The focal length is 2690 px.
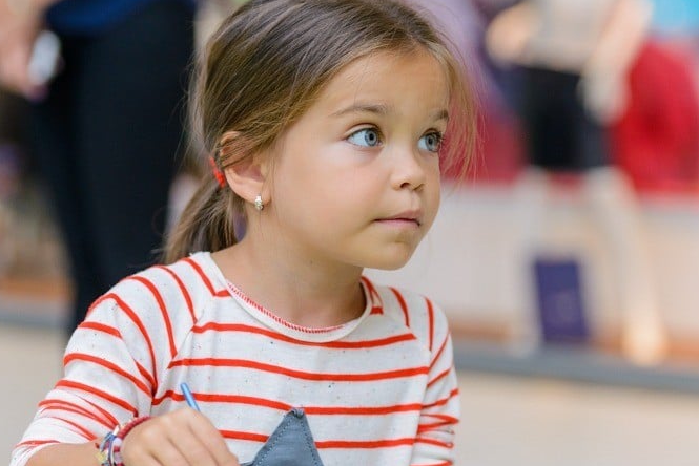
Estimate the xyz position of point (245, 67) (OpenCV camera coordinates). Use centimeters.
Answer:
(-9, -15, 237)

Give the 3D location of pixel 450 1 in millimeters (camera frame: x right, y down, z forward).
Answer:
(342, -786, 9113)

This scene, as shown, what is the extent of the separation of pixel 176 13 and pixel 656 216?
521cm

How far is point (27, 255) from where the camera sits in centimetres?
1065

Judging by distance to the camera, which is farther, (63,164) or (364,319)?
(63,164)

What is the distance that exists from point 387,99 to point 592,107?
230 inches

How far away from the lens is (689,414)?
6.66 metres

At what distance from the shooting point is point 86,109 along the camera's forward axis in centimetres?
378

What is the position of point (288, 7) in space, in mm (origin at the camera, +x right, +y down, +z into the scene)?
(-54, -198, 2364)

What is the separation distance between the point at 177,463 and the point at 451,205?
7.66m

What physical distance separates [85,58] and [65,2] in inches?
3.6

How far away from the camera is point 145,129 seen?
373 centimetres

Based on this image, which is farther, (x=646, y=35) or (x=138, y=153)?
(x=646, y=35)

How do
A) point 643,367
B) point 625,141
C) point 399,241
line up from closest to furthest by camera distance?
1. point 399,241
2. point 643,367
3. point 625,141

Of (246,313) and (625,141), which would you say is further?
(625,141)

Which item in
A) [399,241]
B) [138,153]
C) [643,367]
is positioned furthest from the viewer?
[643,367]

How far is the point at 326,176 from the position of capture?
2.26 metres

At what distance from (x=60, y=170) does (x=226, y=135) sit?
160 cm

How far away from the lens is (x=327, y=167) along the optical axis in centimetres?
225

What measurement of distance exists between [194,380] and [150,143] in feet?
4.93

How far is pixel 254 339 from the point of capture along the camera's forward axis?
2313 millimetres

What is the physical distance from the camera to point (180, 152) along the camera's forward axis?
4264 millimetres

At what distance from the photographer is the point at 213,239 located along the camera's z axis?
2646 mm
